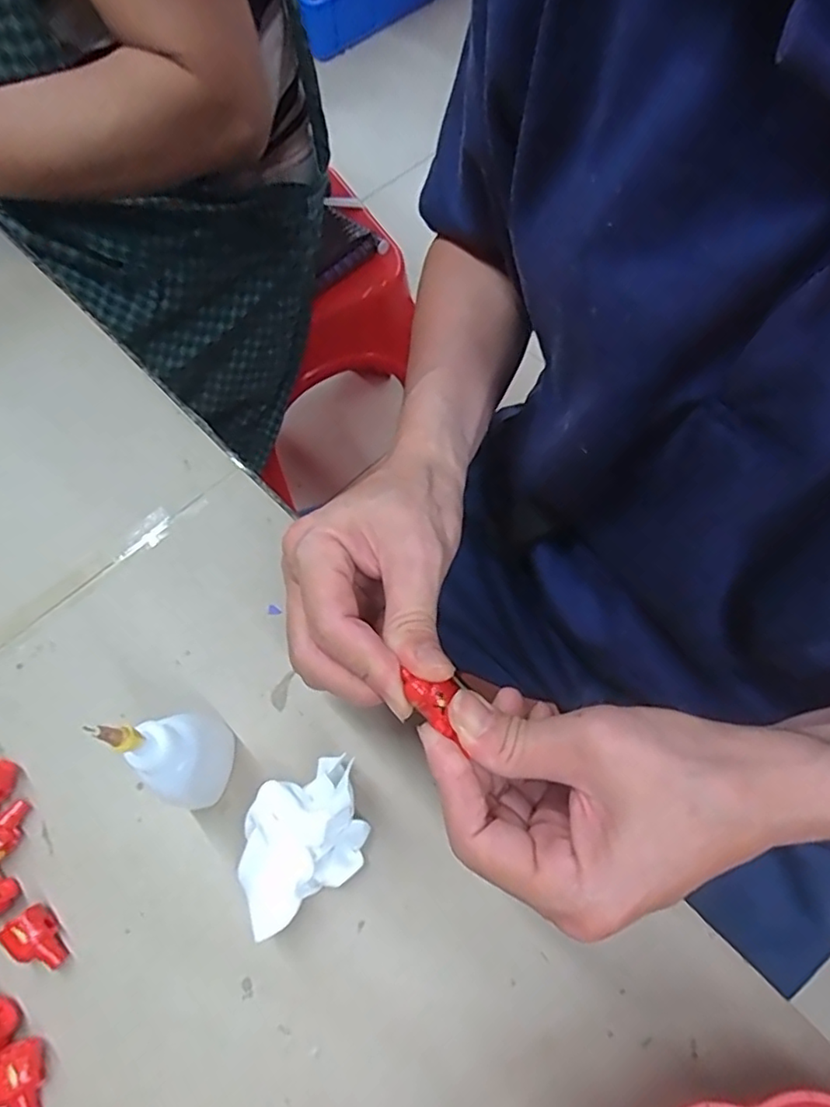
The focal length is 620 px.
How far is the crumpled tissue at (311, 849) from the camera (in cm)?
24.1
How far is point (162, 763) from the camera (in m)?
0.219
